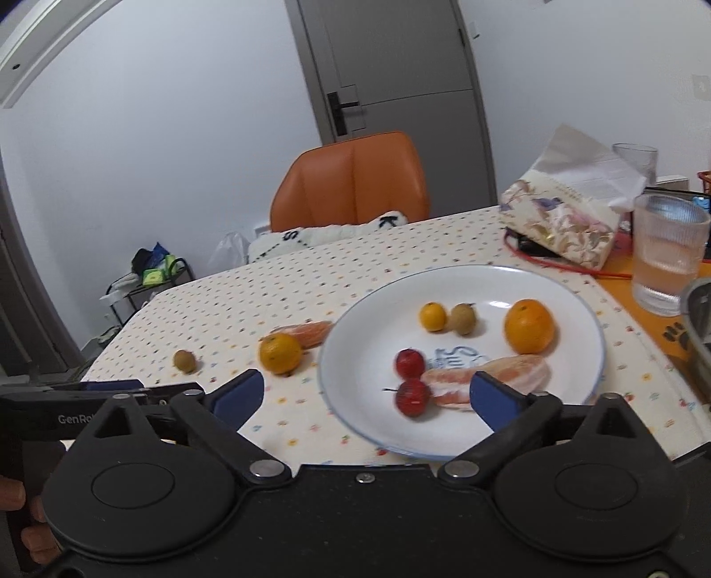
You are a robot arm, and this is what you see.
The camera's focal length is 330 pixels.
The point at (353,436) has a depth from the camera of 0.22 m.
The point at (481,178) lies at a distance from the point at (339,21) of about 1.17 m.
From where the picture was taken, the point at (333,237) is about 0.82 m away.
